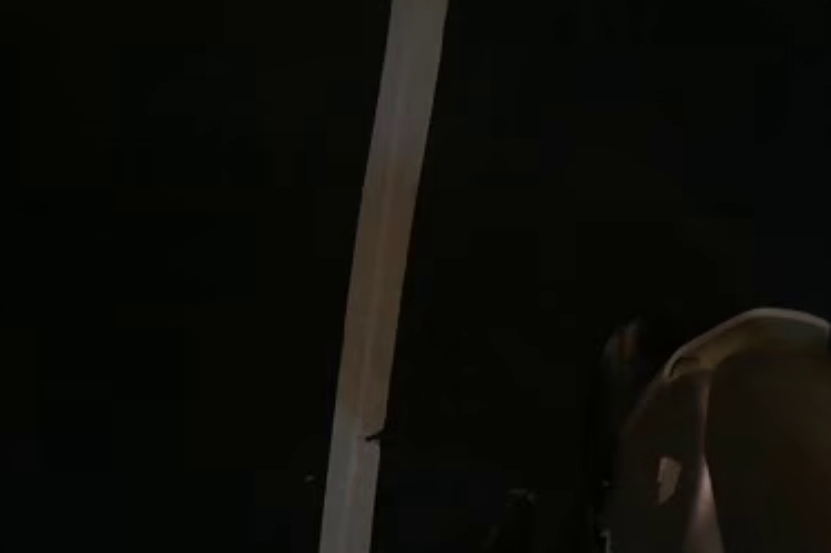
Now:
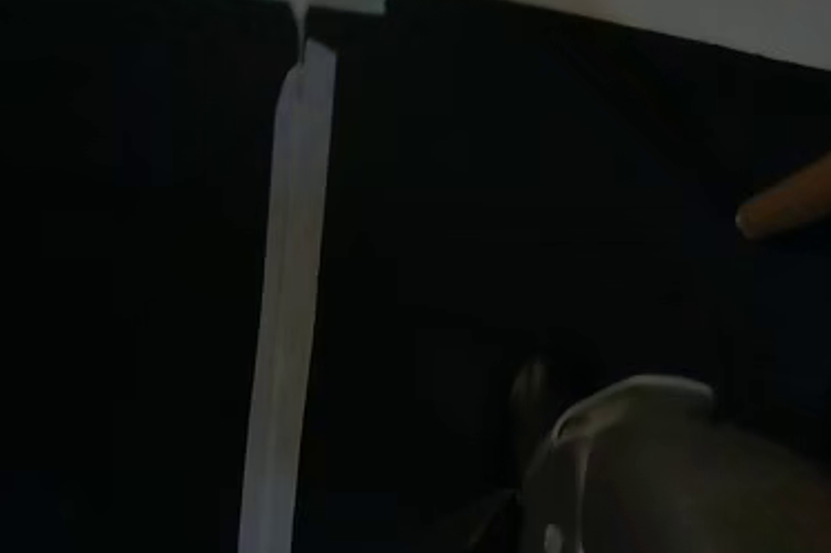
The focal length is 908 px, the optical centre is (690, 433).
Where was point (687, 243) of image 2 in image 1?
[816, 23]
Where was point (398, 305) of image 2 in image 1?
[523, 64]
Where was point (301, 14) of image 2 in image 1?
out of view
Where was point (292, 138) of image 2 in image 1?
out of view
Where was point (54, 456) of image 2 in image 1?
[172, 194]
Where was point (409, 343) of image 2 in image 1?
[532, 105]
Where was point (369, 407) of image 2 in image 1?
[488, 169]
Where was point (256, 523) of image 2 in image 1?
[368, 281]
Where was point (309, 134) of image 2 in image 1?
out of view
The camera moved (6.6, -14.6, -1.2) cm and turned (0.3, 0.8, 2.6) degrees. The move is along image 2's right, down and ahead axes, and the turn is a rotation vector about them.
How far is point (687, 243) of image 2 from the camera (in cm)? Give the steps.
Match in image 1: (816, 23)
Lens distortion: small
Without the rotation = (816, 23) rotated by (-0.3, -0.8, -2.6) degrees = (784, 24)
Parallax in y = 24 − 243 = -219 px
Pixels from centre = 24 − 433 = -409 px
Depth = (focal length × move down − pixels from centre × move ahead) ÷ parallax = (908 × (-14.6) − (-409) × (-1.2)) ÷ (-219) = (-13256.8 − 490.8) ÷ (-219) = -13747.6 ÷ (-219) = 62.8 cm
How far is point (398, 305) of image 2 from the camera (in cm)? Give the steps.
Match in image 1: (523, 64)
Lens distortion: small
Without the rotation = (523, 64) rotated by (-0.3, -0.8, -2.6) degrees = (494, 77)
Parallax in y = 77 − 305 = -228 px
Pixels from centre = 77 − 433 = -356 px
Depth = (focal length × move down − pixels from centre × move ahead) ÷ parallax = (908 × (-14.6) − (-356) × (-1.2)) ÷ (-228) = (-13256.8 − 427.2) ÷ (-228) = -13684 ÷ (-228) = 60.0 cm
